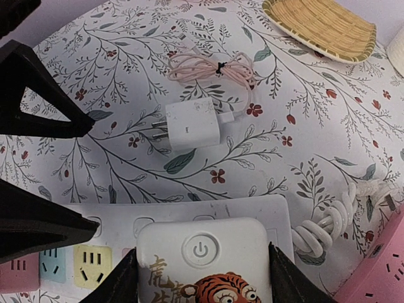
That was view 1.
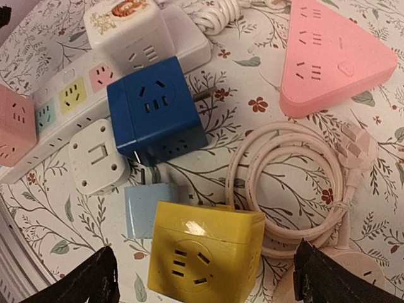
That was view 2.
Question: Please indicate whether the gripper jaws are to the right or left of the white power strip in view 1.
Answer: right

